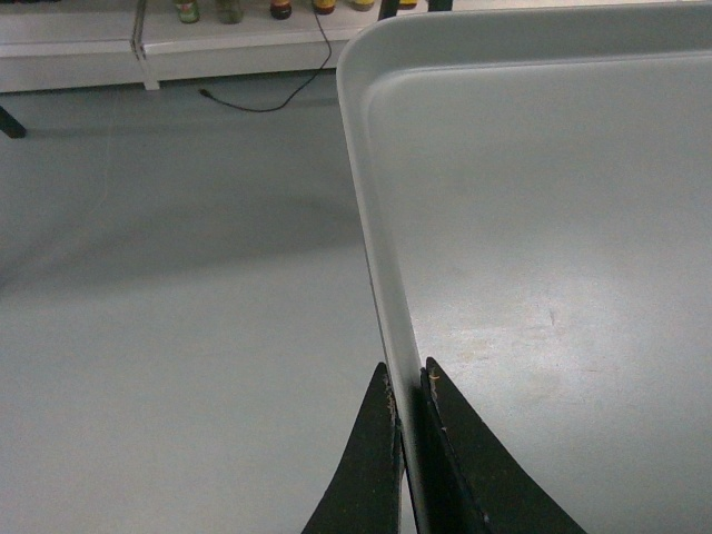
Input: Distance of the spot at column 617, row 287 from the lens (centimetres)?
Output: 11.4 cm
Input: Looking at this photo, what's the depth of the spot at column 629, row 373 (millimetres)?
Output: 107 mm
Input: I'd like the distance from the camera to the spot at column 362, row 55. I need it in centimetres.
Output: 15.5 cm
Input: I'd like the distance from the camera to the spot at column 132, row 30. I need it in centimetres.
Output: 128.8 cm
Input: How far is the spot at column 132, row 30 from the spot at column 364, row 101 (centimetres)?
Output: 146.5 cm
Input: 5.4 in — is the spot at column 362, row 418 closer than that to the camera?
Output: Yes
